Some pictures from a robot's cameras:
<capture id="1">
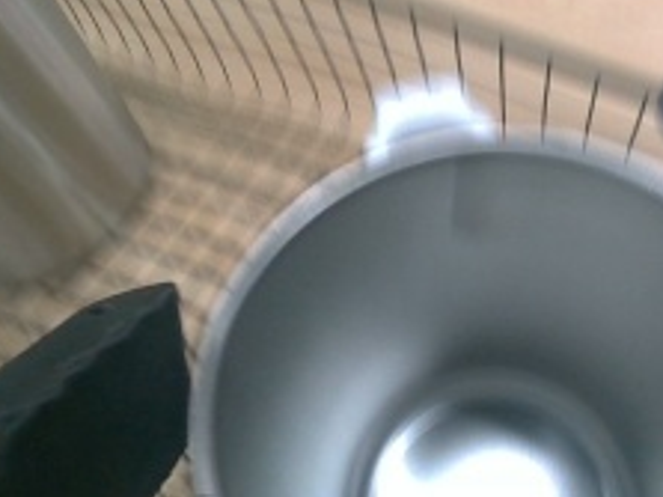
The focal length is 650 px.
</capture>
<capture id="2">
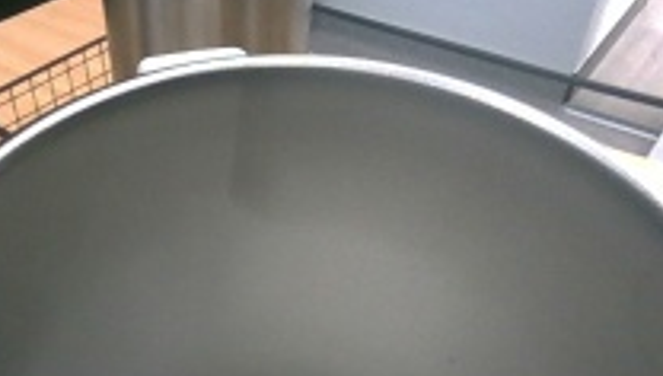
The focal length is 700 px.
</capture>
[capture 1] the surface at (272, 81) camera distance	11.8 inches
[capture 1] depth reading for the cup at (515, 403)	4.6 inches
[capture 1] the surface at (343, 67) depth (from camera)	11.8 inches
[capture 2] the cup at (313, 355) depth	4.4 inches
